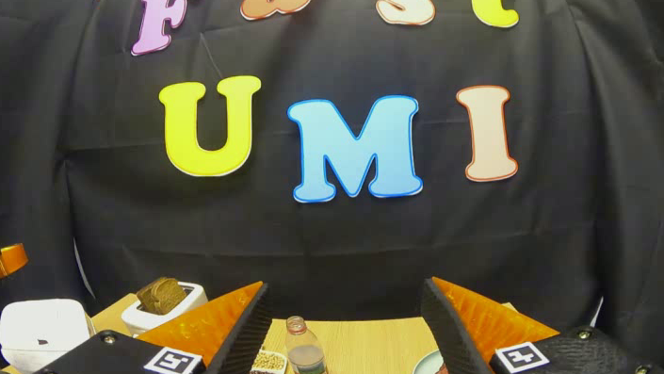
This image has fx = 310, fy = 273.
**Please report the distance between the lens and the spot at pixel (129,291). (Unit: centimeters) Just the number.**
83.8

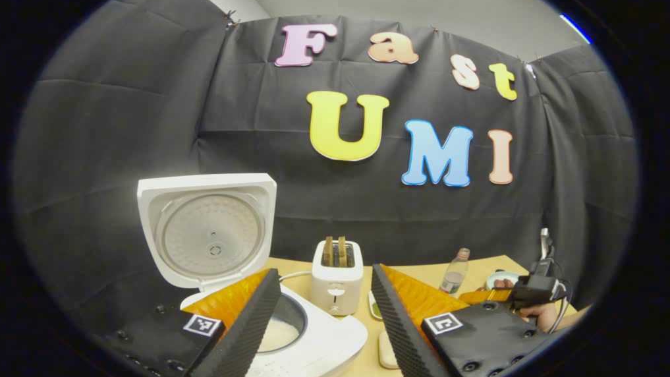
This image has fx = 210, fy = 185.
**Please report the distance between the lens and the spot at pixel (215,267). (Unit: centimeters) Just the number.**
36.1

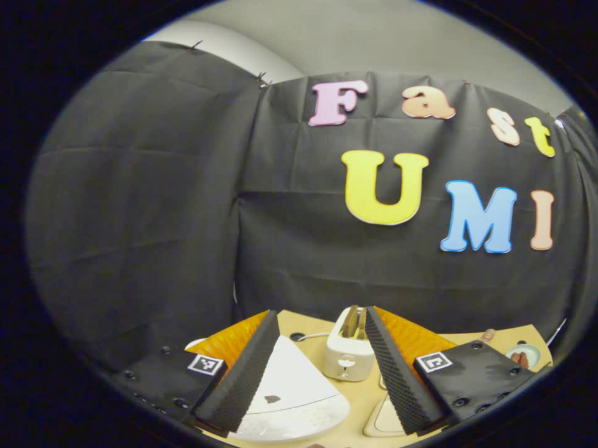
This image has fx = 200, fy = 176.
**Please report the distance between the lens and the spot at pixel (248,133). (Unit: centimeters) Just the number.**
97.0

